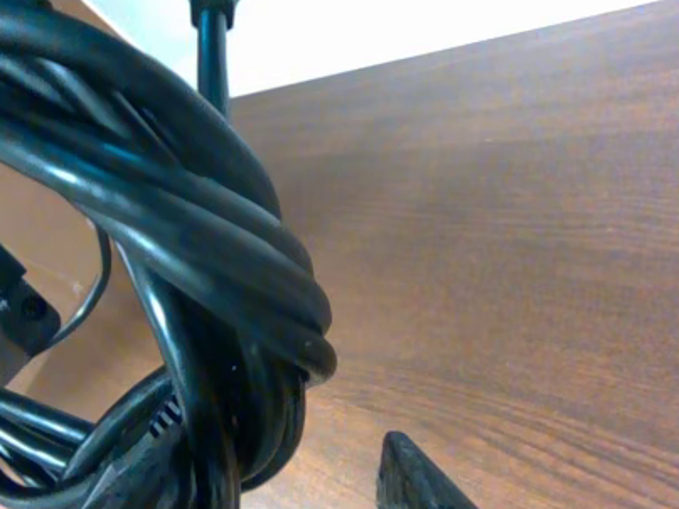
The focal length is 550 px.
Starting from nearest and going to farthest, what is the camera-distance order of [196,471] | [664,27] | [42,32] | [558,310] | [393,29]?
1. [42,32]
2. [196,471]
3. [558,310]
4. [664,27]
5. [393,29]

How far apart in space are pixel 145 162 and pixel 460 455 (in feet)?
1.218

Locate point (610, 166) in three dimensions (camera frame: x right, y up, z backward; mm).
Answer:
(211, 69, -449)

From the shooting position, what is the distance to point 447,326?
1.508 ft

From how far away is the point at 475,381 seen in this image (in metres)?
0.418

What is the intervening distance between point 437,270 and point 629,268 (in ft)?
0.497

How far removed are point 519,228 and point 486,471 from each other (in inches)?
7.77

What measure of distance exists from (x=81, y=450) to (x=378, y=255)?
0.449 meters

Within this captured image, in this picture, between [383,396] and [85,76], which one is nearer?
[85,76]

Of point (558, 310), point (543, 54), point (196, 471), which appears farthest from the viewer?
point (543, 54)

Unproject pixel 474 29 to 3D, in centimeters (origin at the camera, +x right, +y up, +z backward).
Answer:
(14.7, 24.8, -62.1)

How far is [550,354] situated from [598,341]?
33 millimetres

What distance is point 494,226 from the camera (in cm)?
48.5

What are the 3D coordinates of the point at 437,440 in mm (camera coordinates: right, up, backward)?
(71, -138, -410)

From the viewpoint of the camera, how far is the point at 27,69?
0.073 metres

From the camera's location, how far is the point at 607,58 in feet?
1.670

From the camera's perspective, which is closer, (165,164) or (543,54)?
(165,164)

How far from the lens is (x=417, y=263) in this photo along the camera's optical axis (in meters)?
0.515

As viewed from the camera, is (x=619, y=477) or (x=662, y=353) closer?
(x=619, y=477)

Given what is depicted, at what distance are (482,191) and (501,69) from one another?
0.515ft

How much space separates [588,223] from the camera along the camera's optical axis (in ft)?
1.421

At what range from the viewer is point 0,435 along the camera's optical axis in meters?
0.118

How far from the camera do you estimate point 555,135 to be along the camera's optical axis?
0.498m
